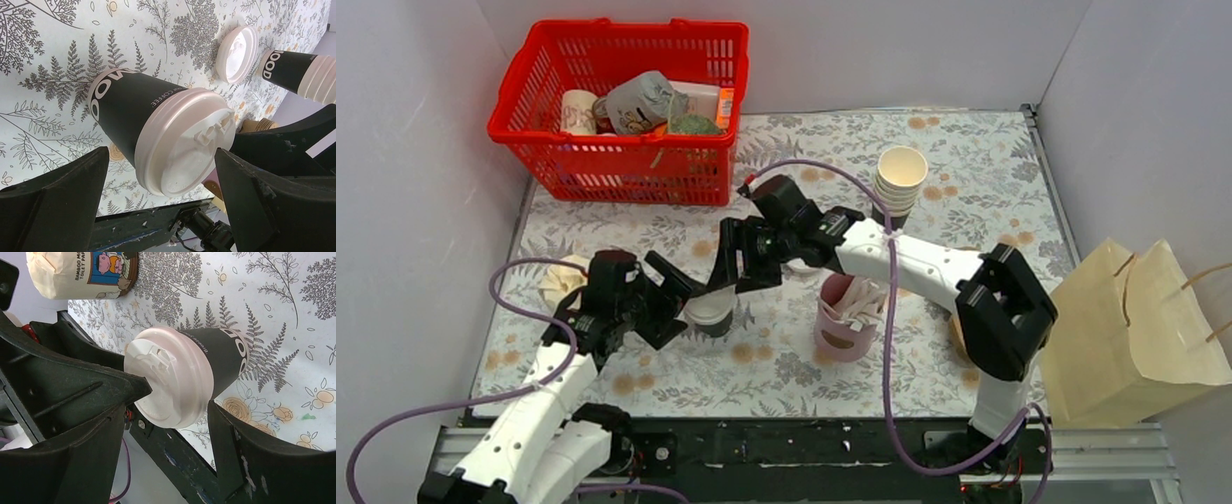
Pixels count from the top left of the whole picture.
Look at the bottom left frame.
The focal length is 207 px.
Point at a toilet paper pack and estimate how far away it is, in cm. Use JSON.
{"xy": [78, 273], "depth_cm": 24.5}
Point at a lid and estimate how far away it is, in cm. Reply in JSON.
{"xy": [171, 375], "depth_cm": 14.4}
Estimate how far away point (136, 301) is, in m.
0.328
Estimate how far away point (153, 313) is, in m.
0.311
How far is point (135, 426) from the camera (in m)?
0.452
